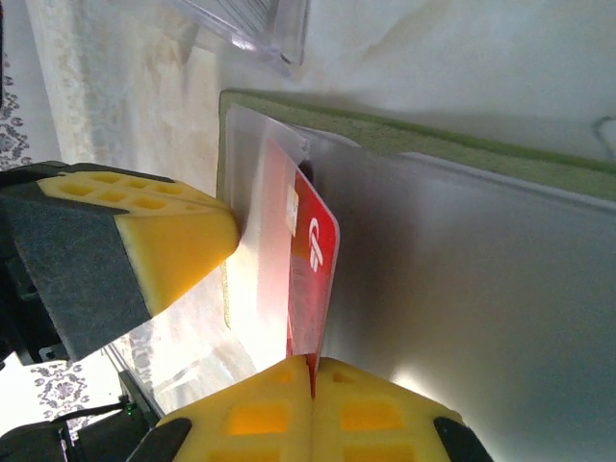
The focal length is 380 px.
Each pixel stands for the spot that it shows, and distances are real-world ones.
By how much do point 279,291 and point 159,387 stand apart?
0.274 metres

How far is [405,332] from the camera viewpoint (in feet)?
0.313

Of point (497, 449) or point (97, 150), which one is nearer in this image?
point (497, 449)

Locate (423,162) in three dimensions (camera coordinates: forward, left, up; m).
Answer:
(0.081, -0.025, 0.016)

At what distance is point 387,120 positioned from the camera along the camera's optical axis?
8.6 cm

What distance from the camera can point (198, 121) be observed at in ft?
0.540

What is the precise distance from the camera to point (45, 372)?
2.038ft

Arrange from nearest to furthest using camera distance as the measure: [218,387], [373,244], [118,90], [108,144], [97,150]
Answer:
[373,244]
[218,387]
[118,90]
[108,144]
[97,150]

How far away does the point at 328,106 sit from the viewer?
10.0 cm

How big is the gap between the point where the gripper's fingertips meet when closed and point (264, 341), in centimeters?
6.5

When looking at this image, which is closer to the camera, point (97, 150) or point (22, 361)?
point (22, 361)

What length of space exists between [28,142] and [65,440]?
0.449 meters

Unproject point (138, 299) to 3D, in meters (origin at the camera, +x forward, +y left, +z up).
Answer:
(0.118, 0.053, -0.020)

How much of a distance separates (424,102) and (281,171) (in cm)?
5.2

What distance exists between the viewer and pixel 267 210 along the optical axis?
12.9 cm

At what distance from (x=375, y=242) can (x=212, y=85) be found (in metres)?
0.097

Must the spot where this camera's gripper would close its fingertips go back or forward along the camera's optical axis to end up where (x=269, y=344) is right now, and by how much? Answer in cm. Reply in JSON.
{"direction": "forward", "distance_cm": 5.8}

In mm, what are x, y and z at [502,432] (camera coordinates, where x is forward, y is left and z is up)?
(79, -41, -42)

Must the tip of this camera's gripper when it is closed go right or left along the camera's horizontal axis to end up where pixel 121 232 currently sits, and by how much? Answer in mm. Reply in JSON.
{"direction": "left", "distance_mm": 55}

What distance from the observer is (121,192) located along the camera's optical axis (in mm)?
128

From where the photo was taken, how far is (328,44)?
9.6 centimetres

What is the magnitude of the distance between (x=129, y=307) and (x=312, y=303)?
0.067 metres

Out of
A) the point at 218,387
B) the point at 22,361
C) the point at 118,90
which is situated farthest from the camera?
the point at 118,90

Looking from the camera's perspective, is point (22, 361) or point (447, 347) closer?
point (447, 347)

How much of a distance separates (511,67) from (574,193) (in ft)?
0.078

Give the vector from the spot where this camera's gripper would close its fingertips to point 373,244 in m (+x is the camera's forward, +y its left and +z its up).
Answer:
(0.005, -0.016, 0.033)

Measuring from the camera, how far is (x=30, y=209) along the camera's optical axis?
0.345ft
